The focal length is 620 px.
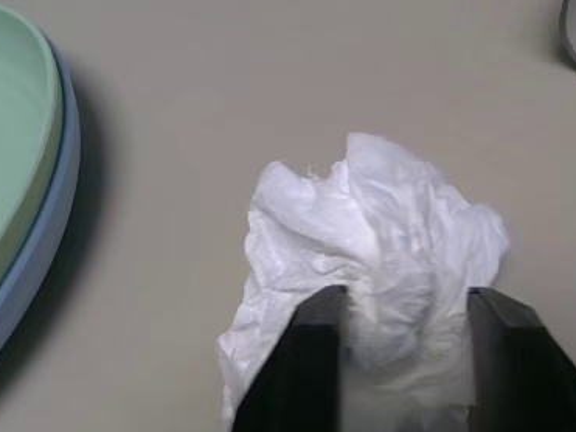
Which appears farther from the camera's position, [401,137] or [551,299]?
[401,137]

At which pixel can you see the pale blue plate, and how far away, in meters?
(38, 252), 0.160 meters

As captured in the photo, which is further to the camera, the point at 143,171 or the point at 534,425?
the point at 143,171

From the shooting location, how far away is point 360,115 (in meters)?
0.18

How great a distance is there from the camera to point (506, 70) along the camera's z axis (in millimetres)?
171

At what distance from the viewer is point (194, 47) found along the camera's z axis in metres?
0.22

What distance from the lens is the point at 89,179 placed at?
0.647 feet

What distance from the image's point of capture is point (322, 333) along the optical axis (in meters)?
0.09

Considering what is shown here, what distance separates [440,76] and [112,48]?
12.3 cm

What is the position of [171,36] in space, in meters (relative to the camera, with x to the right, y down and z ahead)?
(-0.041, -0.064, 0.226)

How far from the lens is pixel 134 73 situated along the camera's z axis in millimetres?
220

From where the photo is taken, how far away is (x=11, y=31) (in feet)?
0.67

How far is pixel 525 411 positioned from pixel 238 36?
0.17 m

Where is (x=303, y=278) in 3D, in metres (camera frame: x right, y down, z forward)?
(0.003, 0.013, 0.122)

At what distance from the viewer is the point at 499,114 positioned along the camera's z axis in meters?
0.16

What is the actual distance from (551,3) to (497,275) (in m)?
0.10

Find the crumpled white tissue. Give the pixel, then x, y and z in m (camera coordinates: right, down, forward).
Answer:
(381, 229), at (0.018, 0.003, 0.119)

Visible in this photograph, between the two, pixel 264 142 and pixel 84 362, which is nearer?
pixel 84 362
